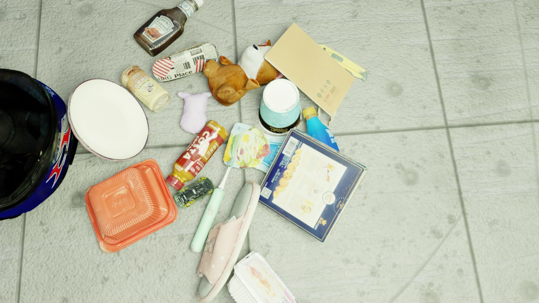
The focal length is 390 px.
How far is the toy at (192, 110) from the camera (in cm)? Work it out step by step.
Opposite edges: (194, 94), (194, 133)
Real size ≈ 9.4 cm
Apparent size = 133 − 94 = 39 px
Distance = focal length × real size / apparent size = 390 × 9.4 / 39 = 94.0 cm
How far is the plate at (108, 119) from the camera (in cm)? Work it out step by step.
Opposite edges: (109, 80), (109, 160)
Real size ≈ 17.7 cm
Apparent size = 160 − 80 = 80 px
Distance = focal length × real size / apparent size = 390 × 17.7 / 80 = 86.3 cm
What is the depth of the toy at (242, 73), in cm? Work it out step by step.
Opposite edges: (212, 94), (278, 70)
Real size ≈ 16.7 cm
Apparent size = √((278 − 212)² + (94 − 70)²) = 70 px
Distance = focal length × real size / apparent size = 390 × 16.7 / 70 = 93.0 cm
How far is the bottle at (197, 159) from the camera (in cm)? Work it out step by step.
Opposite edges: (220, 125), (171, 186)
Real size ≈ 17.8 cm
Apparent size = √((220 − 171)² + (186 − 125)²) = 78 px
Distance = focal length × real size / apparent size = 390 × 17.8 / 78 = 89.0 cm
